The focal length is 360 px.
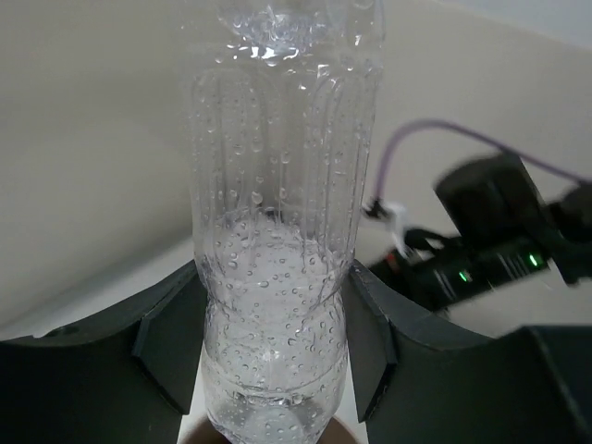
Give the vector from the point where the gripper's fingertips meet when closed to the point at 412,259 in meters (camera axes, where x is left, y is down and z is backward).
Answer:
(-0.125, 0.016, -0.202)

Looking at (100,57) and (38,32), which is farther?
(100,57)

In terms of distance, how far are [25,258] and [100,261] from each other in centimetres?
14.3

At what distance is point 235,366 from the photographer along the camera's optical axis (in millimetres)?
150

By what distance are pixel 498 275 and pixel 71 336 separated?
34.1 cm

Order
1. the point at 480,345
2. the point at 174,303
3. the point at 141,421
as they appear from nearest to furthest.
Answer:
the point at 480,345 < the point at 141,421 < the point at 174,303

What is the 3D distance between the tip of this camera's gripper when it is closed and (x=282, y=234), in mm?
20

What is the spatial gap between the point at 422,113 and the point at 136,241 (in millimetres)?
629

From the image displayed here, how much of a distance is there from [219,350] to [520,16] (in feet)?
2.125

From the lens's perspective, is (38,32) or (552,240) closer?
(552,240)

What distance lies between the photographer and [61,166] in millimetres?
543

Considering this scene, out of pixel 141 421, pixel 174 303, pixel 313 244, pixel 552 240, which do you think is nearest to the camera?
pixel 141 421

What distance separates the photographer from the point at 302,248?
0.445 feet

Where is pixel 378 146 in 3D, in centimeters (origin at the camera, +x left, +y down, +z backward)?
(-19.1, -16.8, -77.3)

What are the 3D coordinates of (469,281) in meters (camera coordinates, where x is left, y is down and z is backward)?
(-0.166, 0.052, -0.331)

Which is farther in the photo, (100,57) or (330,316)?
(100,57)

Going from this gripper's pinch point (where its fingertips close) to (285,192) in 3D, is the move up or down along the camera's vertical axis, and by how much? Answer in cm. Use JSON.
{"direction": "up", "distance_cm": 2.9}

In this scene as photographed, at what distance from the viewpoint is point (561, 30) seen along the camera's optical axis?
51.8cm

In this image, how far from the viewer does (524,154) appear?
2.014ft

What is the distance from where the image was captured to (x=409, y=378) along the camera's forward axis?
6.5cm

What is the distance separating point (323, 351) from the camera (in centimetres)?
15.0

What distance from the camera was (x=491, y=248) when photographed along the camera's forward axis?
0.319 m

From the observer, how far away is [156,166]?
27.73 inches

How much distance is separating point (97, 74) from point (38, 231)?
0.857ft

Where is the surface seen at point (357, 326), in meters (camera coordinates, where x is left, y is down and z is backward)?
(-0.021, 0.032, -0.114)

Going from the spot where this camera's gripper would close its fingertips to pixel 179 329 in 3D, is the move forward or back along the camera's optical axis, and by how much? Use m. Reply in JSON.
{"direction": "back", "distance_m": 0.043}

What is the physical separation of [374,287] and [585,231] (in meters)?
0.262
